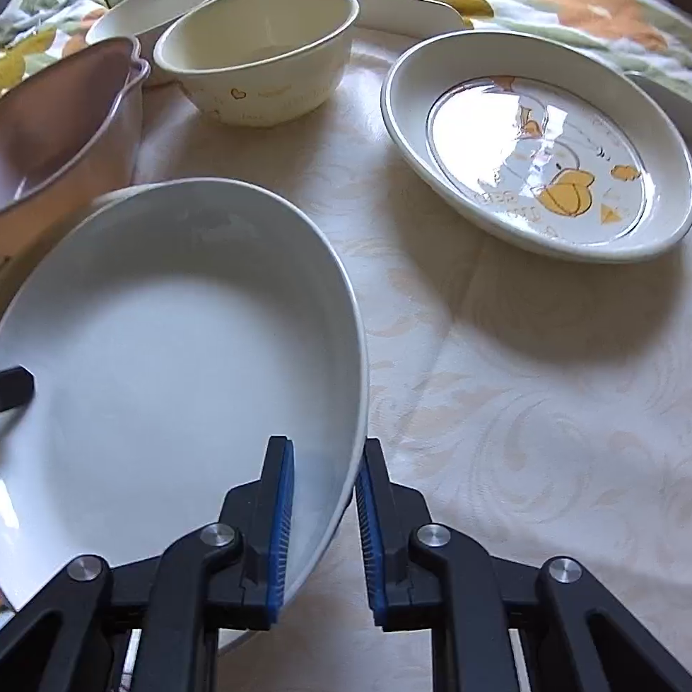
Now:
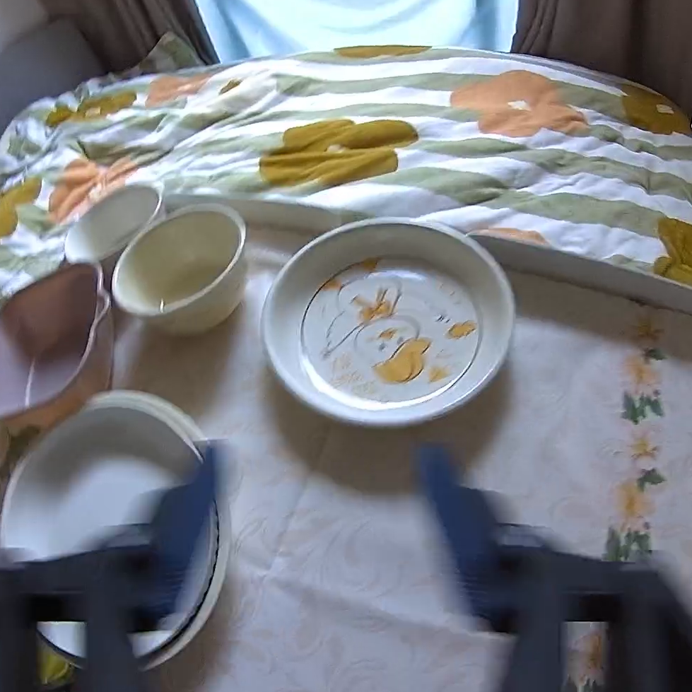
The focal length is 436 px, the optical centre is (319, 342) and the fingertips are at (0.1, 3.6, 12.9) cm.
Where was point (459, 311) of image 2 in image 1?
[619, 153]
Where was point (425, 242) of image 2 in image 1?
[573, 68]
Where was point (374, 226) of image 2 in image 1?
[515, 36]
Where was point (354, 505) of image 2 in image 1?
[518, 373]
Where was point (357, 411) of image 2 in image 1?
[525, 233]
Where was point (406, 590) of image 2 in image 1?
[584, 511]
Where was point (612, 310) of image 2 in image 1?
out of view
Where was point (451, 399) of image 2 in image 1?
[636, 244]
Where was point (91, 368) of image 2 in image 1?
[106, 154]
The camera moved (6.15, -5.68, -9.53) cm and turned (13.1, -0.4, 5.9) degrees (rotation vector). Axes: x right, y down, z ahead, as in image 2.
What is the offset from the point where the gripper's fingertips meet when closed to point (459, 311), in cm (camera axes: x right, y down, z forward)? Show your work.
Same point in image 1: (619, 153)
Lens distortion: too large to triangulate
Depth by eye: about 30.3 cm
Right of the camera: about 10.1 cm
Down from the camera: about -2.2 cm
From the fingertips = (right, down, depth) - fingertips = (10.1, -2.2, 30.3) - (0.1, 3.6, 12.9) = (10.0, -5.8, 17.4) cm
Would closing now pinch that exact spot? no
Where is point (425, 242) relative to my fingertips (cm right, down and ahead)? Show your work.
Same point in image 1: (573, 68)
Lens distortion: too large to triangulate
Depth by eye: about 32.4 cm
Right of the camera: about 8.1 cm
Down from the camera: about -7.7 cm
From the fingertips = (right, down, depth) - fingertips = (8.1, -7.7, 32.4) - (0.1, 3.6, 12.9) = (8.0, -11.3, 19.5) cm
Would closing now pinch that exact spot? no
